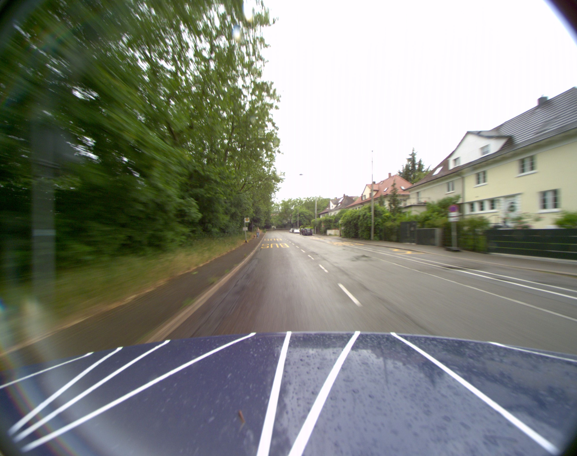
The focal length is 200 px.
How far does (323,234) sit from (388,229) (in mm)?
21338

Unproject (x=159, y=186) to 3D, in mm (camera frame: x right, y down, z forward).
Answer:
(-4271, -1449, 6653)

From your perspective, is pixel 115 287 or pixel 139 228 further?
pixel 139 228

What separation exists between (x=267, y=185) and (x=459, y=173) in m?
22.1

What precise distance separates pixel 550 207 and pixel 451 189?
29.7ft

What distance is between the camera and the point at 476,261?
938 cm

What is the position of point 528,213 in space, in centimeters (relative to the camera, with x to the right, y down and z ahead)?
(1815, -125, 1538)

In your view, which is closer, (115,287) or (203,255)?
(115,287)

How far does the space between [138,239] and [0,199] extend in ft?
9.56

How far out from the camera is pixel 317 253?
12.9 meters

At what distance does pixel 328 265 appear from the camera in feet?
29.3

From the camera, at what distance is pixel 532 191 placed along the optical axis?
15138 millimetres

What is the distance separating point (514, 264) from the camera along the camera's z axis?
8.41 m

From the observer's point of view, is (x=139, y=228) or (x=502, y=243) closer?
(x=139, y=228)

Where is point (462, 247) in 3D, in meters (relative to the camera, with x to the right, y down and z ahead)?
(10.05, 1.01, 11.82)

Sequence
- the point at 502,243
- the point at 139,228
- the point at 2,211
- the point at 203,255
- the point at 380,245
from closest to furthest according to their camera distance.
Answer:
the point at 2,211
the point at 139,228
the point at 203,255
the point at 502,243
the point at 380,245

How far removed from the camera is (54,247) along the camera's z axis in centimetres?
478

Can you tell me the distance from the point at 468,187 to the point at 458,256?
1447cm

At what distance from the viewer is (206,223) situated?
15567 mm

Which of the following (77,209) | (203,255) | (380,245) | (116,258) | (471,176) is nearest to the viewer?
(77,209)

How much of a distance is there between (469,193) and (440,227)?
414 inches

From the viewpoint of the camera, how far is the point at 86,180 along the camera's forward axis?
395 centimetres

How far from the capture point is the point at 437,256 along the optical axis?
1094 centimetres
